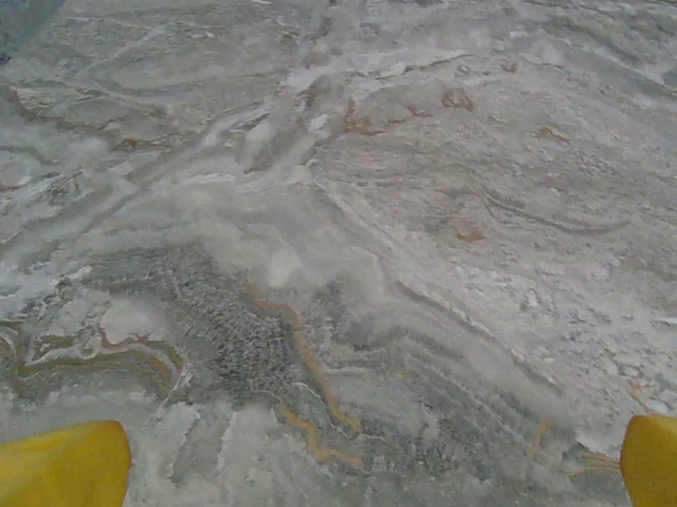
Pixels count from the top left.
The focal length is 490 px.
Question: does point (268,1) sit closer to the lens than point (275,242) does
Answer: Nope.

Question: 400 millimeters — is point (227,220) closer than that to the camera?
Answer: Yep.

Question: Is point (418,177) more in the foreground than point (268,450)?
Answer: Nope.

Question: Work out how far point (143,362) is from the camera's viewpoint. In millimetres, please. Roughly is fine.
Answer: Around 158 millimeters.

